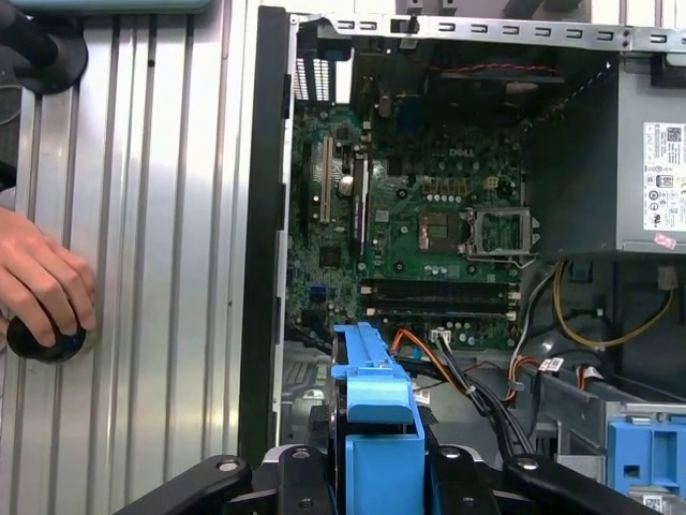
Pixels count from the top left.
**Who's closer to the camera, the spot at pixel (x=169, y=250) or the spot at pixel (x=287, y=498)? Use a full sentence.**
From the camera's viewpoint, the closer of the spot at pixel (x=169, y=250) and the spot at pixel (x=287, y=498) is the spot at pixel (x=287, y=498).

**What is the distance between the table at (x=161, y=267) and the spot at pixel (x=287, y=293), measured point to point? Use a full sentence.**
The distance separating the table at (x=161, y=267) and the spot at pixel (x=287, y=293) is roughly 14.3 cm.

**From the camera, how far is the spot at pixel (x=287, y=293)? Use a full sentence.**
From the lens, the spot at pixel (x=287, y=293) is about 42.6 cm away.

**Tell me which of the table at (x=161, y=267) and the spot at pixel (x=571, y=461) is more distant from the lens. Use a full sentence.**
Of the table at (x=161, y=267) and the spot at pixel (x=571, y=461), the one sitting further away is the table at (x=161, y=267).

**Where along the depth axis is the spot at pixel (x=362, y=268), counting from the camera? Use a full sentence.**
The estimated depth of the spot at pixel (x=362, y=268) from the camera is 43.3 cm.

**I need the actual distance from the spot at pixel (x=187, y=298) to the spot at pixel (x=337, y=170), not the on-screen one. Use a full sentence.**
The spot at pixel (x=187, y=298) and the spot at pixel (x=337, y=170) sit about 20.8 cm from each other.

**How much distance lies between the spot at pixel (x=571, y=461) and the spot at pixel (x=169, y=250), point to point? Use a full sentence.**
In the real scene, the spot at pixel (x=571, y=461) and the spot at pixel (x=169, y=250) are separated by 40.7 cm, point to point.

